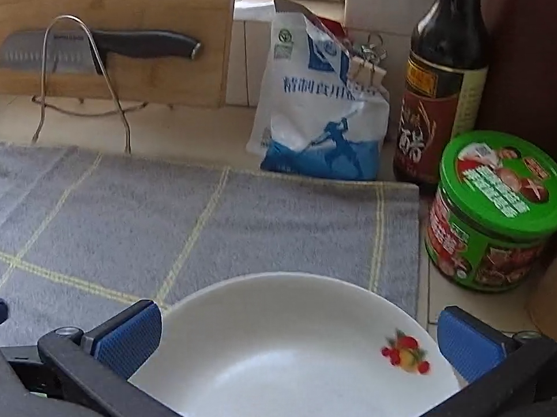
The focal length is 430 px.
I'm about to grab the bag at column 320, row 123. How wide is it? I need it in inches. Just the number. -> 4.7
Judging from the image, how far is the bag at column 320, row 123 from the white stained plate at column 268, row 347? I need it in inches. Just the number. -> 7.6
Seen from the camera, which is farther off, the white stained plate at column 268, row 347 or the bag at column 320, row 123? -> bag
